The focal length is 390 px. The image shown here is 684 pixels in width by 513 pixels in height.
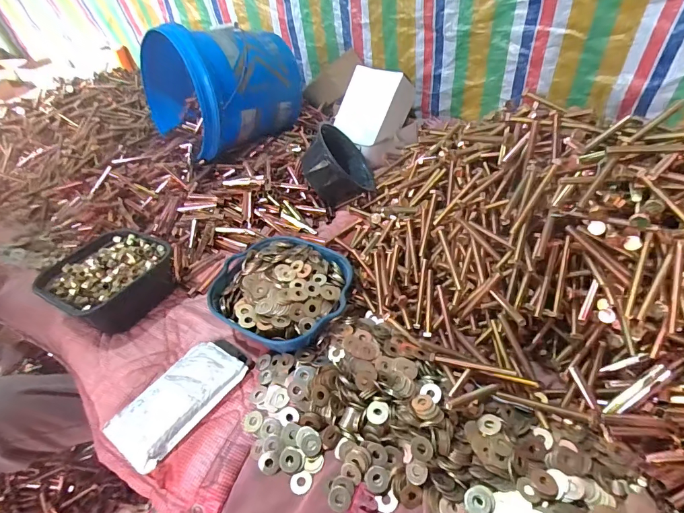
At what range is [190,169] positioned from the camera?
0.831 metres

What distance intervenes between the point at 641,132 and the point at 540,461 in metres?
0.415

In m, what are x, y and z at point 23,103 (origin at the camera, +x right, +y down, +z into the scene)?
(-0.963, -0.462, 1.166)

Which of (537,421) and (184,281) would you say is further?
(184,281)

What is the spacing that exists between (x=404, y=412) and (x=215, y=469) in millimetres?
229

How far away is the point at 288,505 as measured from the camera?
42.9 centimetres

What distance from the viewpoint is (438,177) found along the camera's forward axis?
24.65 inches

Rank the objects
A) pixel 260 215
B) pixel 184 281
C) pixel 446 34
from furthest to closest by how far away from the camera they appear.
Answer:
1. pixel 446 34
2. pixel 260 215
3. pixel 184 281

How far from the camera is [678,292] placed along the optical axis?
0.418 meters

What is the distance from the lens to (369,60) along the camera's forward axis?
1.037 m

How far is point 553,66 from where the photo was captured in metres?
0.856

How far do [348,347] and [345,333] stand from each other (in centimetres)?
2.8

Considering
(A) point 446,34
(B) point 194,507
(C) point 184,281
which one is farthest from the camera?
(A) point 446,34

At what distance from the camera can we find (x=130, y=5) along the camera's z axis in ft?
4.613

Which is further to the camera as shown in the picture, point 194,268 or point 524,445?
point 194,268

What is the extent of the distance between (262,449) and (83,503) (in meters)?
0.669

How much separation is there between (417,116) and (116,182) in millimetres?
789

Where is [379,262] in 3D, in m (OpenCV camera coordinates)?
(0.057, 0.009, 0.591)

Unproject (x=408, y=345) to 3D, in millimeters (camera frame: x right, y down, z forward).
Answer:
(94, 125, 540)

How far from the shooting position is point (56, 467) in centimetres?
83.3

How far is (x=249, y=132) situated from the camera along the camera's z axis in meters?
0.860

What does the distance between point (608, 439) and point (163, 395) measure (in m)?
0.536

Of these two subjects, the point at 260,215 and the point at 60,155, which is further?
the point at 60,155
